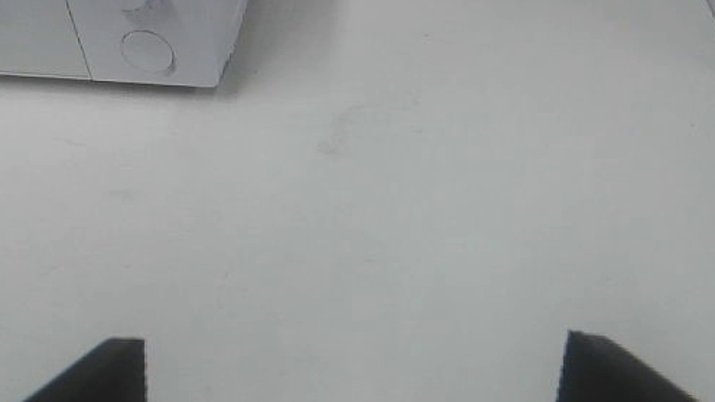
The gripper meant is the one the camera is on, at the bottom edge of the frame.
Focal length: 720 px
Centering the tool tip on the round button at column 145, row 48 calls for a sideways translation of 13 centimetres left.
The estimated depth of the round button at column 145, row 48 from the camera is 50 centimetres.
